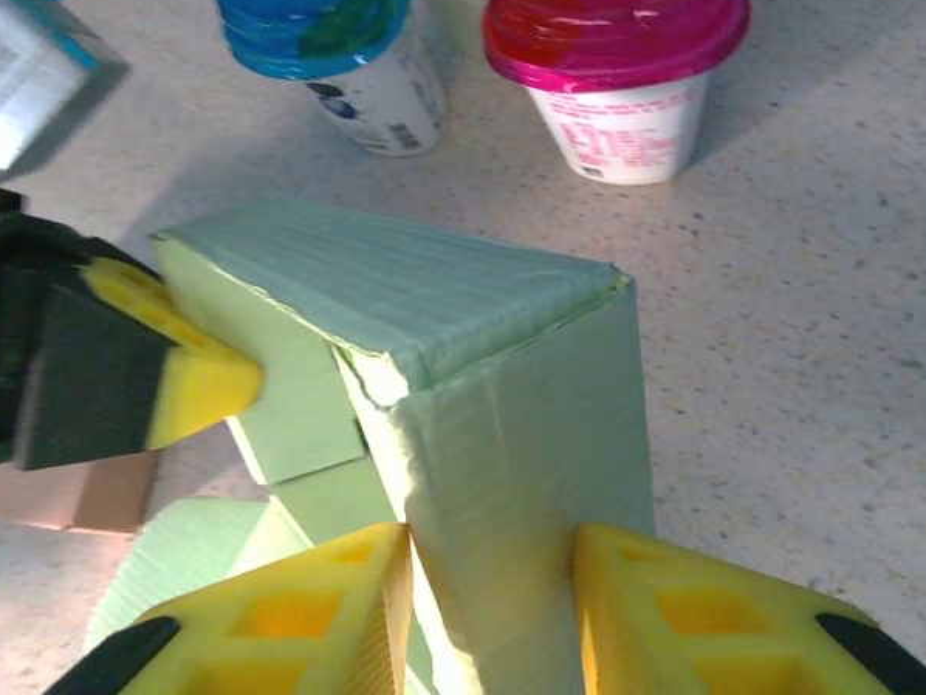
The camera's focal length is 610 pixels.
Prompt: please estimate depth for the blue-lidded cup seen at 333,37
[centimetres] Tell me briefly.
Response: Looks like 27 centimetres.

Prompt: For alignment with the blue-lidded cup seen at 333,37, would you move the gripper left or right? Tell me briefly.
Response: Looks like left.

Prompt: How much should the end effector move right or left, up or down, and forward or back to get to the pink-lidded cup seen at 620,45? [centimetres] Reply in plain English.
Response: Should be 5 centimetres to the right, 7 centimetres up and 16 centimetres forward.

Prompt: End effector frame, image vertical: up or down toward the blue-lidded cup seen at 333,37? Tell me briefly.
Response: Up, in the camera frame.

